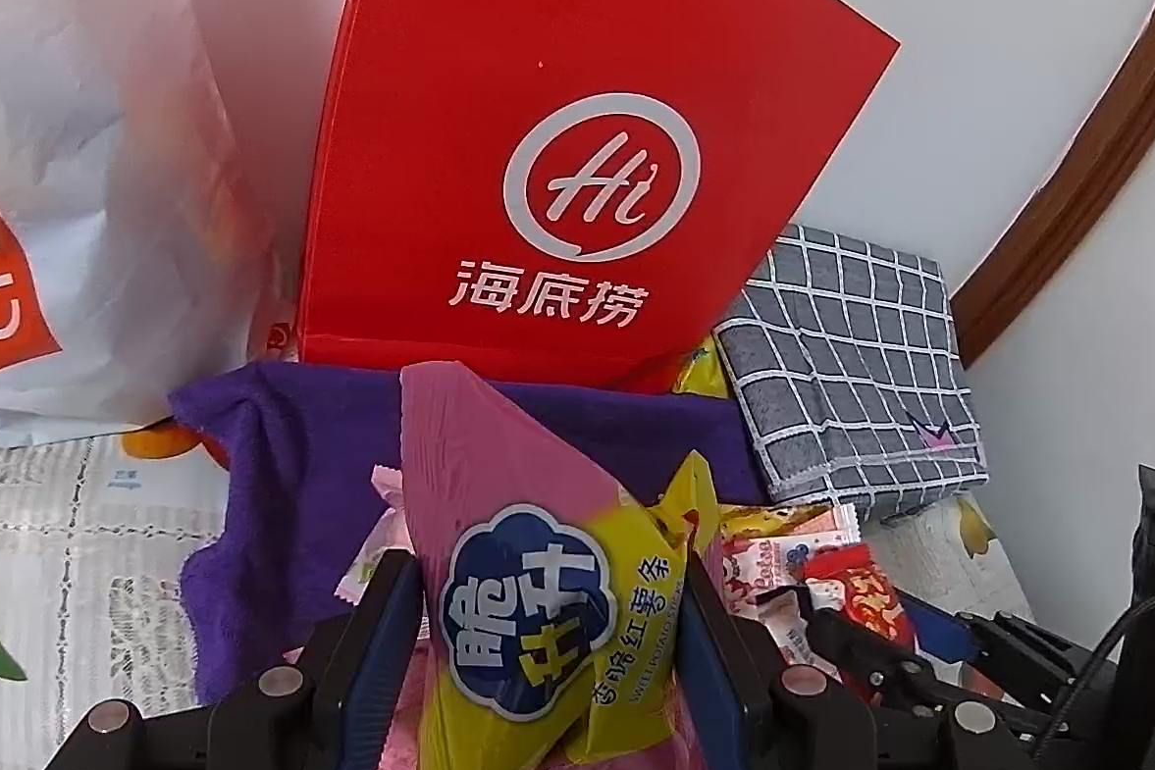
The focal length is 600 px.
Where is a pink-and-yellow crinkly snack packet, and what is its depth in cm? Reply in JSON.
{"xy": [552, 582], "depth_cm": 9.4}
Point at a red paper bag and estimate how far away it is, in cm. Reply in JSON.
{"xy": [586, 99], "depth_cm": 19.9}
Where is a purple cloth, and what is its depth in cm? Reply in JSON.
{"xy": [302, 432], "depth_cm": 26.7}
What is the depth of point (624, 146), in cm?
21.9
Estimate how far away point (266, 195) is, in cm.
30.5
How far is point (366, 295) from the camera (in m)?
0.255
